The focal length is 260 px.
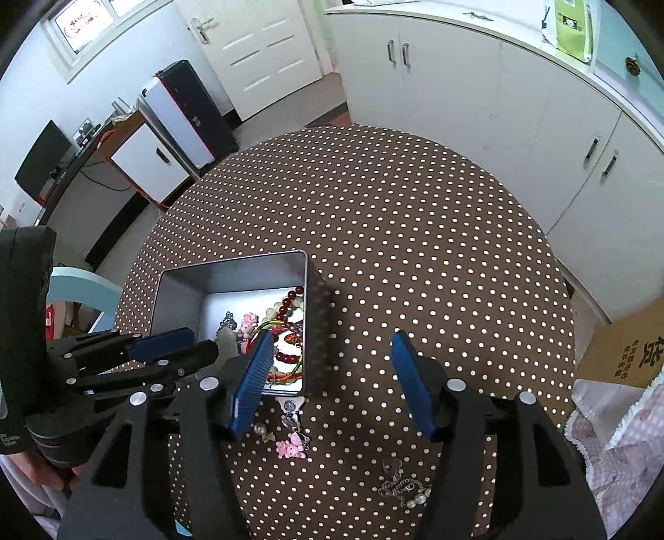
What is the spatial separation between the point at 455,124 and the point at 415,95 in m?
0.196

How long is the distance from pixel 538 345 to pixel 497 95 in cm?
76.4

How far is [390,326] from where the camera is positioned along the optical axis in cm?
20.1

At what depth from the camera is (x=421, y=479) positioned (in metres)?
0.141

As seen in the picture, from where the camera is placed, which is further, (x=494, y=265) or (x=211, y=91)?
(x=211, y=91)

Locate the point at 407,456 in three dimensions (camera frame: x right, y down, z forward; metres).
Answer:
(0.059, 0.144, 0.154)

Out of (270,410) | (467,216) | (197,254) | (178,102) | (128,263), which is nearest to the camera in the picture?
(270,410)

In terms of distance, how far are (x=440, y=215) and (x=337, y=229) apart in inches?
4.09

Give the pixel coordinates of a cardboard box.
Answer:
(623, 349)

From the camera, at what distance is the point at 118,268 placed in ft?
4.569

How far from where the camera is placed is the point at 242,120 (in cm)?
170.0

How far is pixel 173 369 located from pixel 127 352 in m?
0.050

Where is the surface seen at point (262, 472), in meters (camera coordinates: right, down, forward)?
(-0.062, 0.178, 0.167)

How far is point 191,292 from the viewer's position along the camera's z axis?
0.231 meters

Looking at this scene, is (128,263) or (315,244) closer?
(315,244)

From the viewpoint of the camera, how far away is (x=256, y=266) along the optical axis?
193mm

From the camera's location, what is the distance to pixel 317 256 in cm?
24.4

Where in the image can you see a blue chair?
[79,287]

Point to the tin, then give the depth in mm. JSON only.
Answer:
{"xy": [316, 316], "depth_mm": 173}

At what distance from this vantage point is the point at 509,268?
0.194 m
